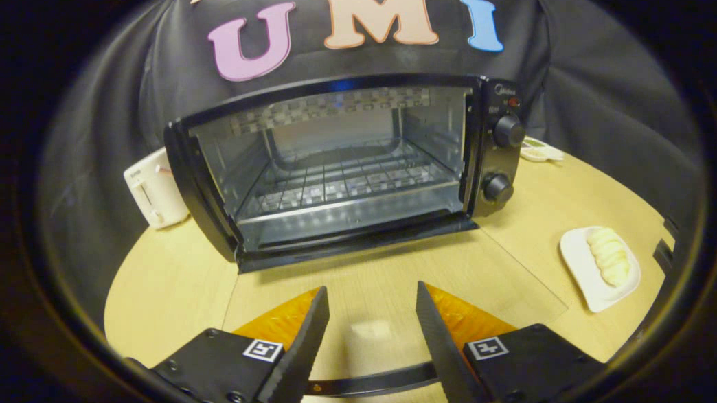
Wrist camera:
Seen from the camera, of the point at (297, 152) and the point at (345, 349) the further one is the point at (297, 152).
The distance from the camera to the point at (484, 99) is 161 mm.
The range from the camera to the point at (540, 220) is 247 mm.
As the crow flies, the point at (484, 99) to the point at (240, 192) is 269 mm.
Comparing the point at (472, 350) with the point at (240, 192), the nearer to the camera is the point at (472, 350).
